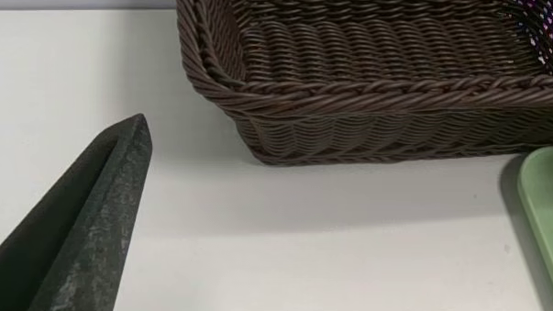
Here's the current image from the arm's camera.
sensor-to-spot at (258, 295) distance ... 327 mm
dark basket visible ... yes
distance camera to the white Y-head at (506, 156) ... can't see any white Y-head
